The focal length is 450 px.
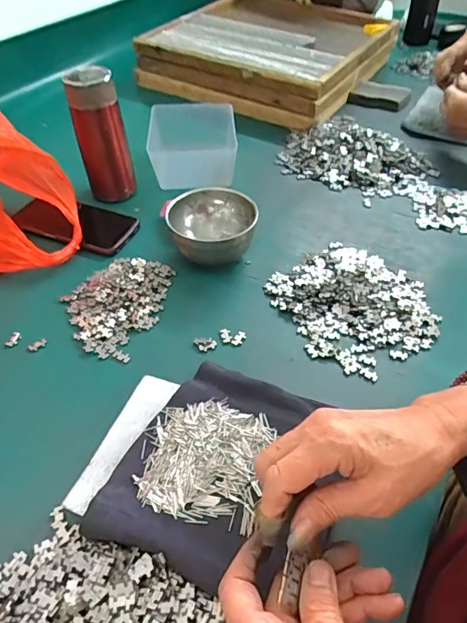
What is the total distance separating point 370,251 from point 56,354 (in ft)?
1.29

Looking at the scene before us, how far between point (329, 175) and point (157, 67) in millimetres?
422

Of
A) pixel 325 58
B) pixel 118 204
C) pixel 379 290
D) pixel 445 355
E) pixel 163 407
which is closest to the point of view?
pixel 163 407

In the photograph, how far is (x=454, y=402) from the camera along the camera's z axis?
290mm

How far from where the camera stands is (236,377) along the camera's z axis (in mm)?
426

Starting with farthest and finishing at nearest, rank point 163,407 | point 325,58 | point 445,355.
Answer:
point 325,58
point 445,355
point 163,407

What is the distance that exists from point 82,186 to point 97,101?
160mm

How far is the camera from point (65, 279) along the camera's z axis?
0.55 m

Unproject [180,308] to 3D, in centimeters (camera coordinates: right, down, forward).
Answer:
(-6.0, -0.2, 51.6)

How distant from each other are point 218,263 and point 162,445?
0.24m

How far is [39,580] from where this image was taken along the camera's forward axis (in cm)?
32.0

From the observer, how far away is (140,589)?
31.0cm

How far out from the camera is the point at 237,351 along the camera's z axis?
0.47 m

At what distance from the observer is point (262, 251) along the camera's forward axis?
0.57m

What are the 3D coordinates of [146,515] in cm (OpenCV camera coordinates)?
(-6.7, 15.7, 34.3)

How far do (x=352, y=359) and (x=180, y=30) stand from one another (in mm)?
764

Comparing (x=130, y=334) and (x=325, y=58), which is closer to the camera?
(x=130, y=334)

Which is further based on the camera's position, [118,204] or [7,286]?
[118,204]

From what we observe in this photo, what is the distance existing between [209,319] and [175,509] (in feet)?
0.70

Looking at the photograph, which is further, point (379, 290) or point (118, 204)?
point (118, 204)

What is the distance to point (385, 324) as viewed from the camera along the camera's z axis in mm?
484

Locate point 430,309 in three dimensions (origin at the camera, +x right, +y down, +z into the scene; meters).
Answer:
(0.223, -0.002, 0.501)

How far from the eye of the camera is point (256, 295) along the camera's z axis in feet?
1.73
